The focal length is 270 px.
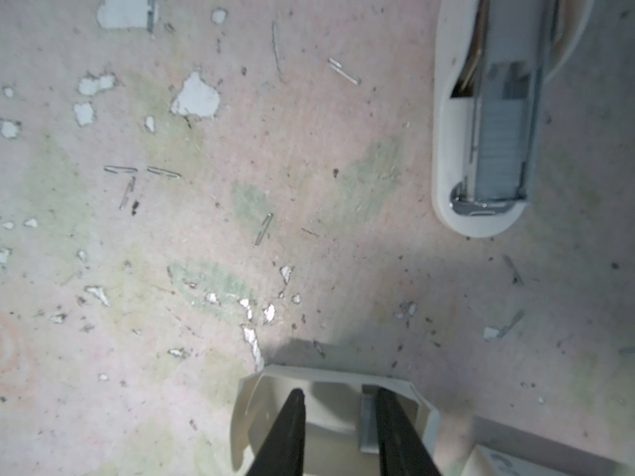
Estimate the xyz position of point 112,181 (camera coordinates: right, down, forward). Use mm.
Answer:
(-74, -19, 104)

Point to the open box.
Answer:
[246, 405]

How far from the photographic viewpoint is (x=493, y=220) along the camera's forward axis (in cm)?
8.2

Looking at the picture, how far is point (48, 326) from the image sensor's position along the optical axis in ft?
0.38

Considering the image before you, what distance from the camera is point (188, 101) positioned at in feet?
0.32

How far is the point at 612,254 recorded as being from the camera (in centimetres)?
8.2

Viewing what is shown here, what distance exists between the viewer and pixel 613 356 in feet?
0.28

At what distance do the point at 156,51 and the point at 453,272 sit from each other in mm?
122

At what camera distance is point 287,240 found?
97 millimetres

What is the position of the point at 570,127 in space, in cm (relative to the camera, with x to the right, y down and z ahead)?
(8.0, -3.3, 8.0)

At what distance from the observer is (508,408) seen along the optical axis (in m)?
0.09

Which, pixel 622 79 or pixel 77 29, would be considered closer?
pixel 622 79

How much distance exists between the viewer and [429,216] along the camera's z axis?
0.09 m

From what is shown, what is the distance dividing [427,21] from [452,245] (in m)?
0.07

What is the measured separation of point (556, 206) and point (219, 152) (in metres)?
0.12

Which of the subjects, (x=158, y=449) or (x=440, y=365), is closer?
(x=440, y=365)

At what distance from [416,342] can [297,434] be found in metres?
0.05
